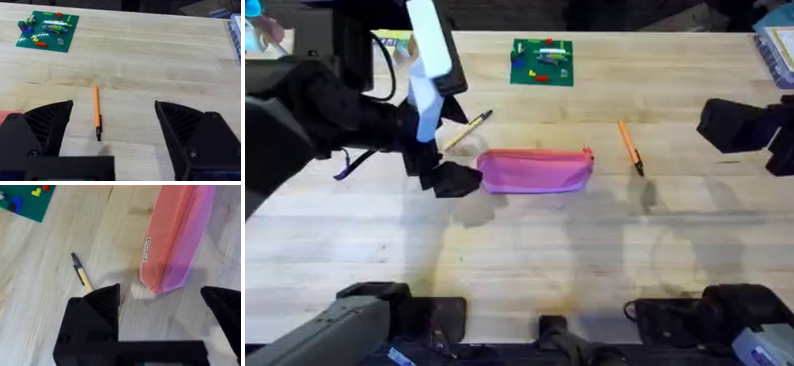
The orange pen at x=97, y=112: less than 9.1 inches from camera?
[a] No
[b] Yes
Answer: a
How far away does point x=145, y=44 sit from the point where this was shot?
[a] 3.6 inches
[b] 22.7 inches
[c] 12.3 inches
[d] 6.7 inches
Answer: b
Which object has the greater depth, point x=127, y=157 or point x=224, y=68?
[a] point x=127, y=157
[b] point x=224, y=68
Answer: b
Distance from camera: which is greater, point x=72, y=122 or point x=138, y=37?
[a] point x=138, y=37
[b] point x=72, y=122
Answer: a
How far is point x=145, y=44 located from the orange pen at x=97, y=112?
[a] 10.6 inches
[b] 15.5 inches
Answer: a
